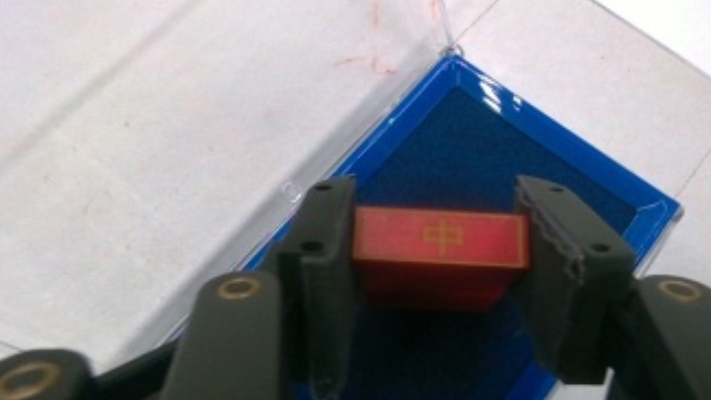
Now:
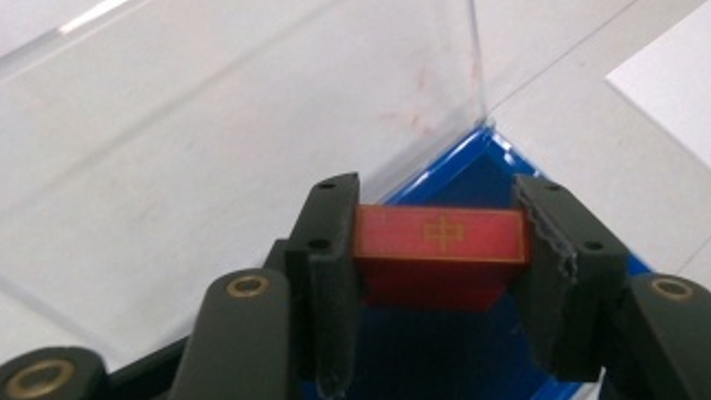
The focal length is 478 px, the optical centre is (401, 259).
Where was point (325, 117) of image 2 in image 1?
[274, 71]
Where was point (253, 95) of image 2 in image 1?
[189, 57]
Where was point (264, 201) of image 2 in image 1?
[219, 173]
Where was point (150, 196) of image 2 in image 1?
[90, 186]
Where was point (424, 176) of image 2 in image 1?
[392, 121]
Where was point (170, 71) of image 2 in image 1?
[91, 42]
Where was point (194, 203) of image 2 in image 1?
[141, 186]
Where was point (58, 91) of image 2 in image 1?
out of view
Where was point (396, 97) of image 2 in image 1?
[349, 39]
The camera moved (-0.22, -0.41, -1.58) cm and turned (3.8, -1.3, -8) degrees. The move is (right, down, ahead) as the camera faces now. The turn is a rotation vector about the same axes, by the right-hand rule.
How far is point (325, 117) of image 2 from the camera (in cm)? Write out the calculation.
In image 1: (274, 71)
Lens distortion: small
With the camera's turn undone = (274, 71) rotated by (-3.8, 1.3, 8) degrees = (313, 93)
Parallax in y = 93 - 117 = -24 px
Pixels from centre = 93 - 259 = -166 px
Depth = (focal length * move down - pixels from centre * move ahead) / parallax = (478 * (-0.41) - (-166) * (-1.58)) / (-24) = (-195.98 - 262.28) / (-24) = -458.26 / (-24) = 19.1 cm
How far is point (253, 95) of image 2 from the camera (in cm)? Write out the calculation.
In image 1: (189, 57)
Lens distortion: small
With the camera's turn undone = (189, 57) rotated by (-3.8, 1.3, 8) degrees = (234, 69)
Parallax in y = 69 - 95 = -26 px
Pixels from centre = 69 - 259 = -190 px
Depth = (focal length * move down - pixels from centre * move ahead) / parallax = (478 * (-0.41) - (-190) * (-1.58)) / (-26) = (-195.98 - 300.2) / (-26) = -496.18 / (-26) = 19.1 cm
